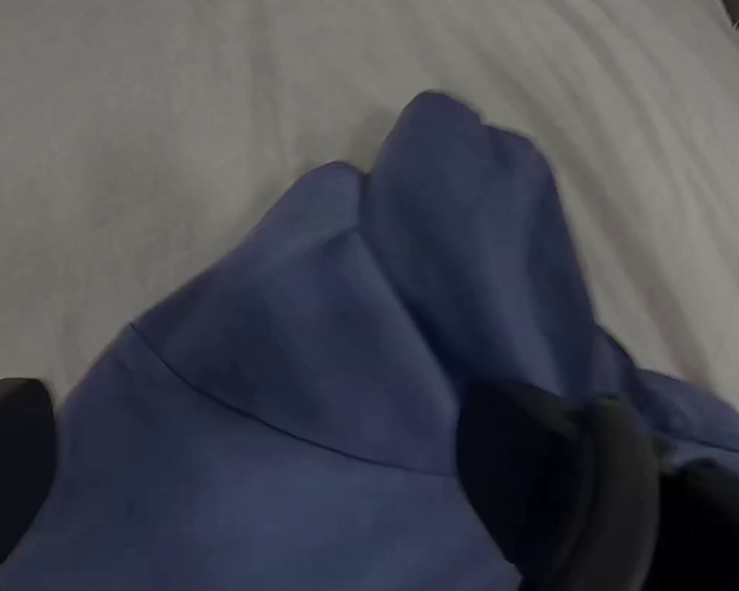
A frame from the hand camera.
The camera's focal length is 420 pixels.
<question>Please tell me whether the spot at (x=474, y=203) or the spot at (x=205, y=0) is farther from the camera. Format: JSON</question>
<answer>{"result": "spot at (x=205, y=0)"}</answer>
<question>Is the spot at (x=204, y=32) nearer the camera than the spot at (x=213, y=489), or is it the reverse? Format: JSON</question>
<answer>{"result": "spot at (x=213, y=489)"}</answer>
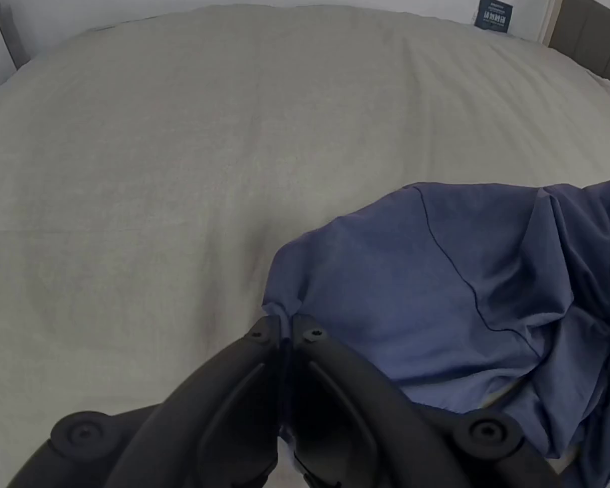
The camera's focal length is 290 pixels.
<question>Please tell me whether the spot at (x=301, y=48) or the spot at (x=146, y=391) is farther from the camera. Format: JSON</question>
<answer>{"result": "spot at (x=301, y=48)"}</answer>
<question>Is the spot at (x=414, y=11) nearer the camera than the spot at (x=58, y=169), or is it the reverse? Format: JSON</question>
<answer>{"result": "spot at (x=58, y=169)"}</answer>
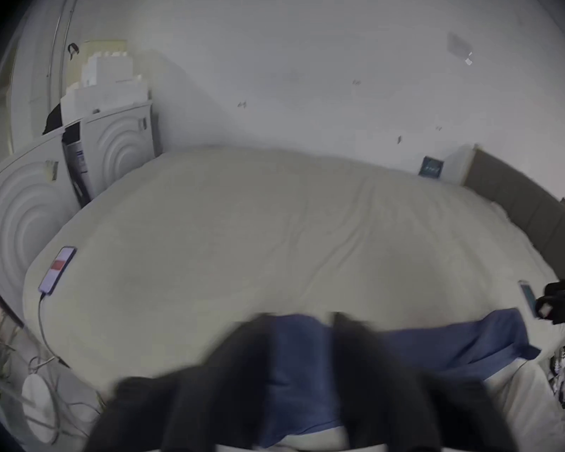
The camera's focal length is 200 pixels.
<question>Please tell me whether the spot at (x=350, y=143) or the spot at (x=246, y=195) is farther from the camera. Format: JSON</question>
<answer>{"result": "spot at (x=350, y=143)"}</answer>
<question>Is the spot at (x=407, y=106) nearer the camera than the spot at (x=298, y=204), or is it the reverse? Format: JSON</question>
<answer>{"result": "spot at (x=298, y=204)"}</answer>
